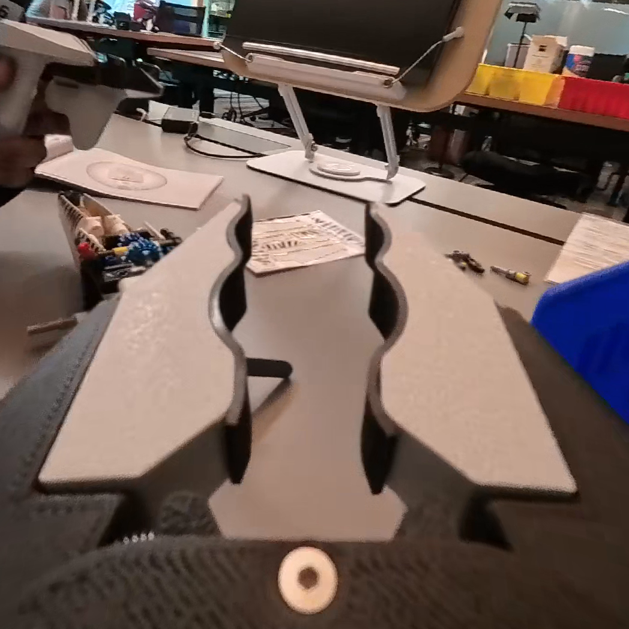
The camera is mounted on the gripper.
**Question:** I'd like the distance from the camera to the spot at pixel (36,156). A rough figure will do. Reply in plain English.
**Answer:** The distance between the lens and the spot at pixel (36,156) is 12 inches.

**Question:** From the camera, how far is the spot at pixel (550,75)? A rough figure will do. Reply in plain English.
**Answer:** From the lens, the spot at pixel (550,75) is about 59 inches away.

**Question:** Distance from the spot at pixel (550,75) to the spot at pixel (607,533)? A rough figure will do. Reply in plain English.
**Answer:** distance from the spot at pixel (607,533) to the spot at pixel (550,75) is roughly 71 inches

